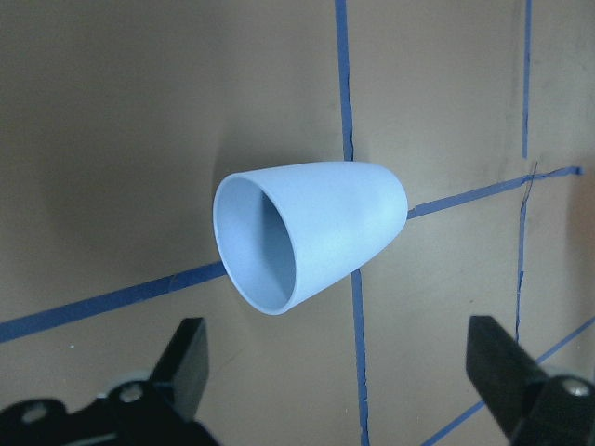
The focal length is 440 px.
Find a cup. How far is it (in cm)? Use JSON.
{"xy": [296, 227], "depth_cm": 20.7}
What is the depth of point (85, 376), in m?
0.234
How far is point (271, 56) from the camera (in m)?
0.270
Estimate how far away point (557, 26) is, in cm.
45.8
